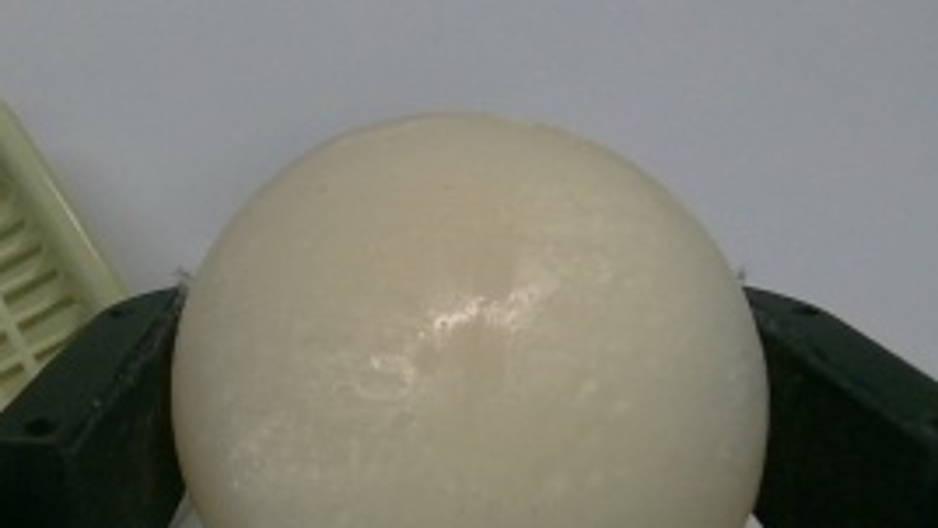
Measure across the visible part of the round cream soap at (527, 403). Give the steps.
True size ≈ 6.0 cm
Opposite edges: (173, 403), (764, 403)
Size in pixels = 764 − 173 = 591 px
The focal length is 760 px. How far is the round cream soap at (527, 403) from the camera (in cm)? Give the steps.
Distance = focal length × true size ÷ size in pixels = 760 × 6.0 ÷ 591 = 7.7 cm
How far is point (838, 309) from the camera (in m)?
0.196
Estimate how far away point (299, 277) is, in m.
0.077
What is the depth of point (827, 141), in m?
0.228
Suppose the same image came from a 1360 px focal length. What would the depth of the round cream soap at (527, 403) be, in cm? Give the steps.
Distance = focal length × true size ÷ size in pixels = 1360 × 6.0 ÷ 591 = 13.8 cm
